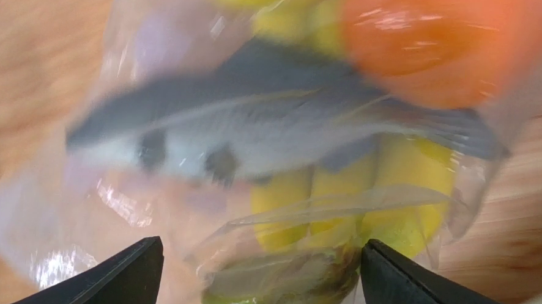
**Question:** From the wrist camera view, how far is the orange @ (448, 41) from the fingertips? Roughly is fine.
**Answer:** Approximately 0.16 metres.

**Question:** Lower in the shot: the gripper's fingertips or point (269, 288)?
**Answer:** Point (269, 288).

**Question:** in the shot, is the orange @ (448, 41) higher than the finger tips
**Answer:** Yes.

